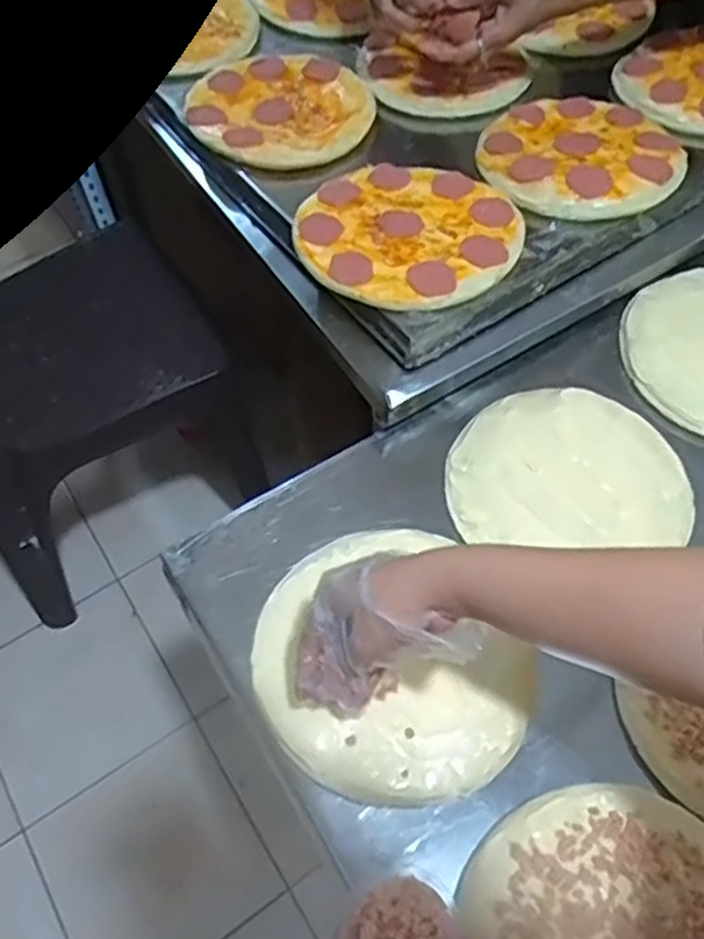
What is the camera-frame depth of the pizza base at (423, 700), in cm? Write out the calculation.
Edge pixels: (250, 667), (536, 667)
Physical size across the line of sight ~ 21.1 cm
Size in pixels = 536 - 250 = 286 px
Focal length ~ 730 px
Distance from the camera = focal length * physical size / size in pixels = 730 * 21.1 / 286 = 53.9 cm
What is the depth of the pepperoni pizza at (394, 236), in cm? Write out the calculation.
Edge pixels: (292, 223), (523, 248)
Physical size across the line of sight ~ 21.3 cm
Size in pixels = sqrt((523 - 292)**2 + (248 - 223)**2) = 232 px
Distance from the camera = focal length * physical size / size in pixels = 730 * 21.3 / 232 = 67.0 cm
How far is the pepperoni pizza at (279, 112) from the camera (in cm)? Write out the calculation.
Edge pixels: (184, 112), (376, 112)
Physical size across the line of sight ~ 20.6 cm
Size in pixels = 376 - 184 = 192 px
Distance from the camera = focal length * physical size / size in pixels = 730 * 20.6 / 192 = 78.3 cm
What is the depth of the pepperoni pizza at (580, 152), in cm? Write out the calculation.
Edge pixels: (475, 159), (687, 159)
Physical size across the line of sight ~ 21.2 cm
Size in pixels = 687 - 475 = 212 px
Distance from the camera = focal length * physical size / size in pixels = 730 * 21.2 / 212 = 73.0 cm
